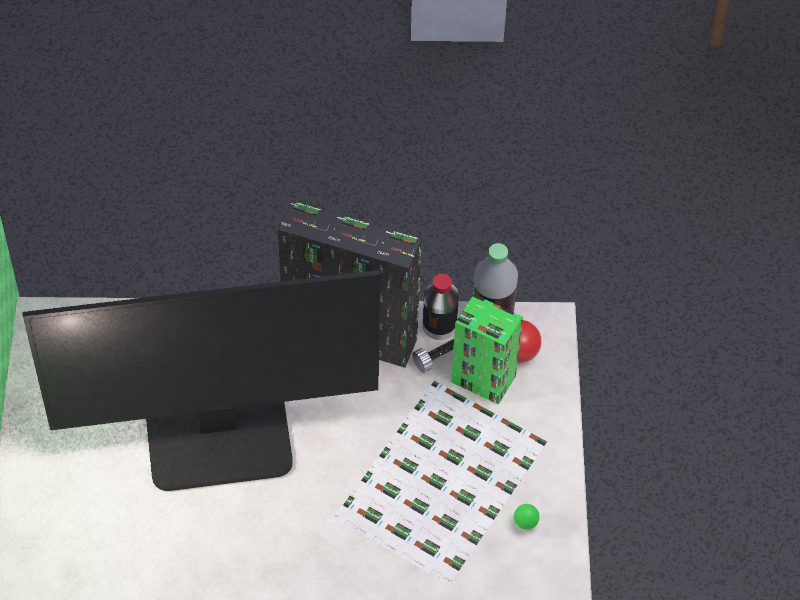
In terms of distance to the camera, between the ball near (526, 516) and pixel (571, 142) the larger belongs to pixel (571, 142).
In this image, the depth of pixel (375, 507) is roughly 3.2 m.
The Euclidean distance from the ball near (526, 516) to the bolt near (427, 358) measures 0.3 m.
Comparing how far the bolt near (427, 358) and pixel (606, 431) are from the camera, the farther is pixel (606, 431).
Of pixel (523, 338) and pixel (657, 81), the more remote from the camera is pixel (657, 81).
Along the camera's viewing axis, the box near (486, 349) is 3.2 m out.
